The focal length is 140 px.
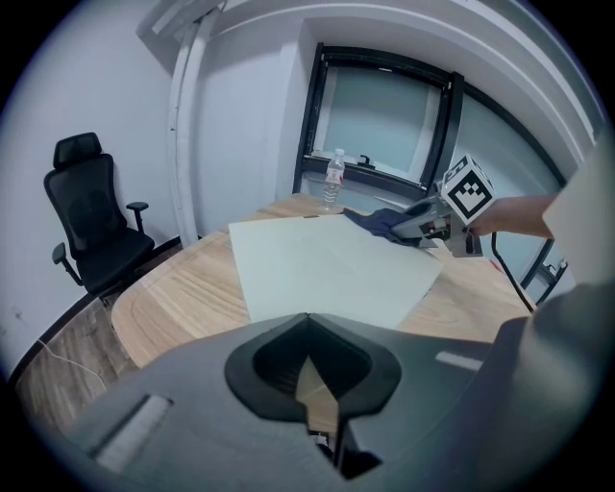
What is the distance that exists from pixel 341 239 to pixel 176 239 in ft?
5.82

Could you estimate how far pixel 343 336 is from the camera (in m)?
0.07

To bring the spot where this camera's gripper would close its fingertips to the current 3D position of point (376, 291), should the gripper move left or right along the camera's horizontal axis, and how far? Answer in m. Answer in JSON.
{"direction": "right", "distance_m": 0.069}

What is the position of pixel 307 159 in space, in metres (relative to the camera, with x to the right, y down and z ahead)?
(0.006, -0.580, 0.939)

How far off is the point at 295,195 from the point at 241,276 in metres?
0.59

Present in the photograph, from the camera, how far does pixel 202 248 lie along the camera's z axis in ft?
0.81

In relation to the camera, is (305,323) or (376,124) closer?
(305,323)

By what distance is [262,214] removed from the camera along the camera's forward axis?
0.42 m

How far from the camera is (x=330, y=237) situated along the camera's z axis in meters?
0.23

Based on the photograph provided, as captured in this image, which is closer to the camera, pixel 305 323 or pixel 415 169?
pixel 305 323

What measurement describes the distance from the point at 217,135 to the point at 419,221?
122.9cm

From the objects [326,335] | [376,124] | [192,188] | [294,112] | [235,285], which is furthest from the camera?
[192,188]

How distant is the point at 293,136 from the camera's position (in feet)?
2.55

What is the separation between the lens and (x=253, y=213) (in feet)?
1.37

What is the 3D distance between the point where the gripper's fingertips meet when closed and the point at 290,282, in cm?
4.5

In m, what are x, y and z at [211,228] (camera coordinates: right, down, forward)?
(-0.891, -0.135, 1.218)

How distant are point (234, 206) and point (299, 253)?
1.01 m

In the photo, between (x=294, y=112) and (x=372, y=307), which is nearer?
(x=372, y=307)

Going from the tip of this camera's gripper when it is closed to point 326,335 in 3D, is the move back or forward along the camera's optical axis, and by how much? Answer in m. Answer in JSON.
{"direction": "back", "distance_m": 0.030}

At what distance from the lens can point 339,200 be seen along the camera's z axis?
1055mm

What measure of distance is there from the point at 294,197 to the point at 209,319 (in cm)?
58.5

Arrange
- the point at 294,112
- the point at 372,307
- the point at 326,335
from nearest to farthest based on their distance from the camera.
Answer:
the point at 326,335
the point at 372,307
the point at 294,112

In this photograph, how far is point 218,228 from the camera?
3.898 ft

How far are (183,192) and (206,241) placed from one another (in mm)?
937

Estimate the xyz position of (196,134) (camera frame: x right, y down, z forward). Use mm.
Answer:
(-878, -865, 823)

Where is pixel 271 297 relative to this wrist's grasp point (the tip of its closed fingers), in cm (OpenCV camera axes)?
(-4.2, -0.1, 2.1)

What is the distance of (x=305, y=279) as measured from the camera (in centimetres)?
15.1
